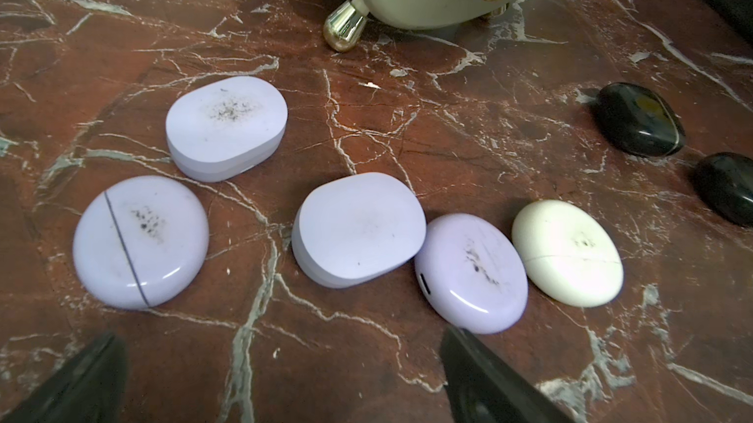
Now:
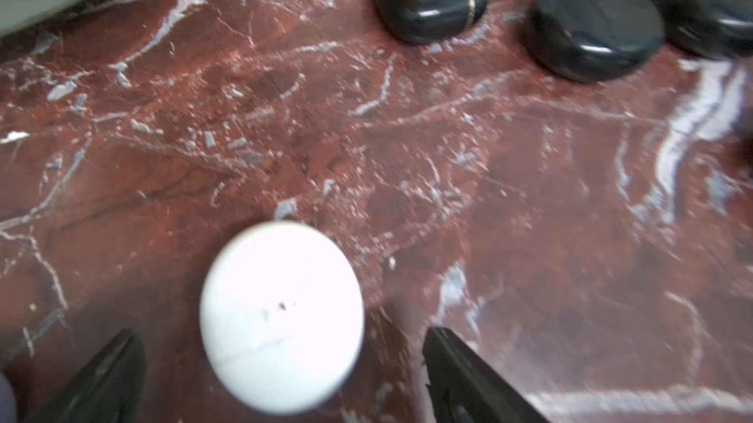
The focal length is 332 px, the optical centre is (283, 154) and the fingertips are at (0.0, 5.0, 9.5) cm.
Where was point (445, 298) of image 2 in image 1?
[646, 299]
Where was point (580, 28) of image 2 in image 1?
[744, 185]
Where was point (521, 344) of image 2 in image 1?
[695, 345]
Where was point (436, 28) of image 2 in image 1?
[645, 146]
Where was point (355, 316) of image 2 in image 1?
[619, 271]
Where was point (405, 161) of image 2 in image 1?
[617, 213]
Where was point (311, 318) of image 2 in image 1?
[601, 258]
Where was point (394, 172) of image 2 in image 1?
[611, 215]
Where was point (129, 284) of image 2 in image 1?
[452, 199]
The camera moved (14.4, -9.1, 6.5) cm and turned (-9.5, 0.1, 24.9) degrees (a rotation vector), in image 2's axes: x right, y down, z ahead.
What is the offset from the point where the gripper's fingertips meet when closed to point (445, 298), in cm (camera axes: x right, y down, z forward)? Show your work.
In image 1: (646, 299)
Lens distortion: small
Without the rotation = (646, 299) rotated by (9.5, -0.1, -24.9) degrees = (653, 80)
Parallax in y = 80 - 298 = -218 px
Pixels from centre = 80 - 154 = -74 px
Depth = (focal length × move down - pixels from centre × move ahead) / parallax = (332 × (-9.1) - (-74) × 6.5) / (-218) = (-3021.2 - (-481)) / (-218) = -2540.2 / (-218) = 11.7 cm
Right of the camera ≈ 5.7 cm
Down from the camera ≈ 4.8 cm
Offset = (right, down, depth) - fingertips = (5.7, 4.8, 11.7) - (0.0, 5.0, 9.5) = (5.7, -0.2, 2.2) cm
Is that point where the fingertips would close? no
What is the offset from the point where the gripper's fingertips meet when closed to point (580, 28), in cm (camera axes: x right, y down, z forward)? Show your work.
In image 1: (744, 185)
Lens distortion: small
Without the rotation = (744, 185) rotated by (9.5, -0.1, -24.9) degrees = (722, -75)
Parallax in x = 722 - 580 = 142 px
Pixels from centre = 722 - 283 = 439 px
Depth = (focal length × move right - pixels from centre × move ahead) / parallax = (332 × 14.4 - 439 × 6.5) / 142 = (4780.8 - 2853.5) / 142 = 1927.3 / 142 = 13.6 cm
Right of the camera ≈ 12.2 cm
Down from the camera ≈ -4.8 cm
Offset = (right, down, depth) - fingertips = (12.2, -4.8, 13.6) - (0.0, 5.0, 9.5) = (12.2, -9.8, 4.1) cm
Is that point where the fingertips would close? no
